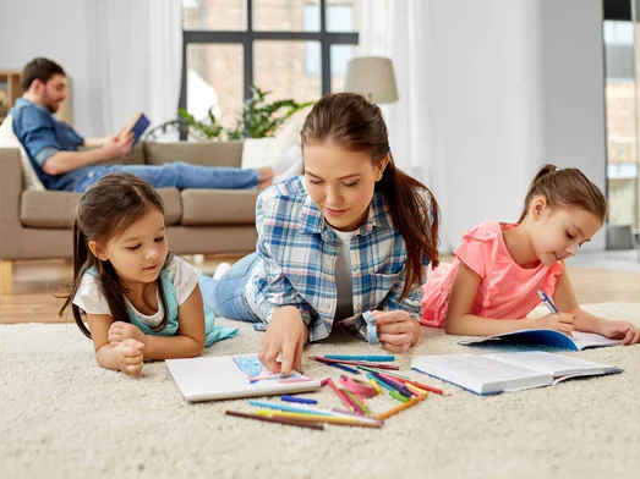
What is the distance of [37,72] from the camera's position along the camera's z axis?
315 cm

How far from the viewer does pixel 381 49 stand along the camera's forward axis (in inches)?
216

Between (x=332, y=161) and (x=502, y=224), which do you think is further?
(x=502, y=224)

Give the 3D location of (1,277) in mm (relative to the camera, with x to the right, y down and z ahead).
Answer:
(-1321, 160, 2954)

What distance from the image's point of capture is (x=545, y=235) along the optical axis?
1.53 m

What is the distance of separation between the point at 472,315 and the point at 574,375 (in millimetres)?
477

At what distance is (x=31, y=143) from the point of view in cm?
311

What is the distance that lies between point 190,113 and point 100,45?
32.5 inches

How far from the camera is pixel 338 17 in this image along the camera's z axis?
19.0ft

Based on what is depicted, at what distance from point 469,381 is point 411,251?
43 cm

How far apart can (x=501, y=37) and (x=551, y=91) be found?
1.84ft

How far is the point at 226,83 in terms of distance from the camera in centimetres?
572

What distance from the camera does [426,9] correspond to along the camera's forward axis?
17.7ft

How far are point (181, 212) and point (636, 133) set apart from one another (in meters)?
2.58

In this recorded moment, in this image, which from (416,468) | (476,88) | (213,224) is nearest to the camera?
(416,468)

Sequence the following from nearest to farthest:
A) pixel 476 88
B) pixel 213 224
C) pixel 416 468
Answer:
pixel 416 468 → pixel 213 224 → pixel 476 88

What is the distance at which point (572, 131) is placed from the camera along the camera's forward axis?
472 cm

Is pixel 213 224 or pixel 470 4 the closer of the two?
pixel 213 224

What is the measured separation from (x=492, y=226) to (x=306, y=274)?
49 cm

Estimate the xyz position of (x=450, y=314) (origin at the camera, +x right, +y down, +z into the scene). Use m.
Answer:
(0.30, 0.17, 1.63)

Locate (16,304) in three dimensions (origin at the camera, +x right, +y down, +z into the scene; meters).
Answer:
(-1.07, 0.23, 2.51)

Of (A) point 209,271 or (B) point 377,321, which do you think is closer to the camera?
(B) point 377,321

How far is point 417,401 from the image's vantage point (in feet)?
3.32
